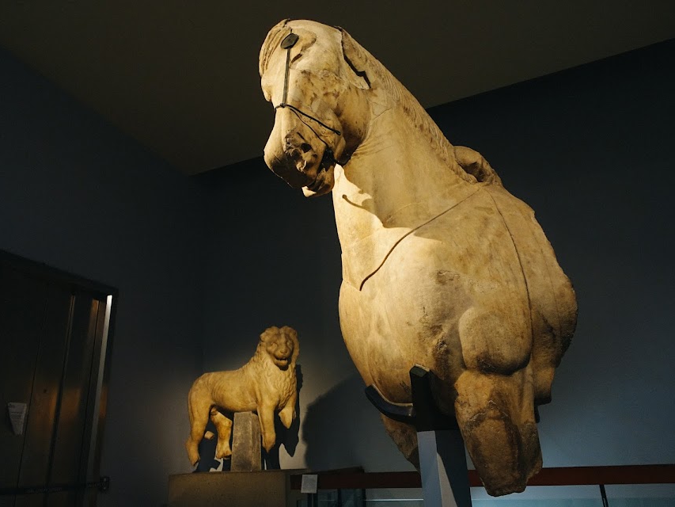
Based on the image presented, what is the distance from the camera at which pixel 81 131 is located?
3.38 m

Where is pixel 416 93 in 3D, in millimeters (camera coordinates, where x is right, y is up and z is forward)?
(515, 1039, 3485)

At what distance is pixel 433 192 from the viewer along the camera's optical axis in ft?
4.08

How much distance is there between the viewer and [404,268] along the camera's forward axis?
113 centimetres

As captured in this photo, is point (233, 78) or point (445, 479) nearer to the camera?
point (445, 479)

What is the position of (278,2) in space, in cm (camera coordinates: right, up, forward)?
(-31, 129, 275)

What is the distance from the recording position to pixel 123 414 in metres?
3.25

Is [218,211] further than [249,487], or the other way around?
[218,211]

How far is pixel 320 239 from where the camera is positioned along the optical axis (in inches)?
156

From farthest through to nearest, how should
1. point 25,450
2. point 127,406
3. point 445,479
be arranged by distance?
point 127,406, point 25,450, point 445,479

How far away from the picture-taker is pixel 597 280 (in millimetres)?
3073

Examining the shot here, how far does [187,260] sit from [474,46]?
2572 millimetres

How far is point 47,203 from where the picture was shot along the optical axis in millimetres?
2999

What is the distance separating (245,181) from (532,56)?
241cm

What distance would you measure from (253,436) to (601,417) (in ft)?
6.22

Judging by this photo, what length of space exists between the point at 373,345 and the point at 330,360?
8.16ft

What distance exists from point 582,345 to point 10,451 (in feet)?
9.97

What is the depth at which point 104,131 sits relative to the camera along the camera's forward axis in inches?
141

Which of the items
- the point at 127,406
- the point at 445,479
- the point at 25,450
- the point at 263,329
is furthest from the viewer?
the point at 263,329

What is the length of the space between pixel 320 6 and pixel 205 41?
0.69 meters

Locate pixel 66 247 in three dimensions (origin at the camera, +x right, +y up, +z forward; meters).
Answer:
(-1.57, 0.03, 3.06)

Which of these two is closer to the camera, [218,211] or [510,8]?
[510,8]

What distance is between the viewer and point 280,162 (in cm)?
103
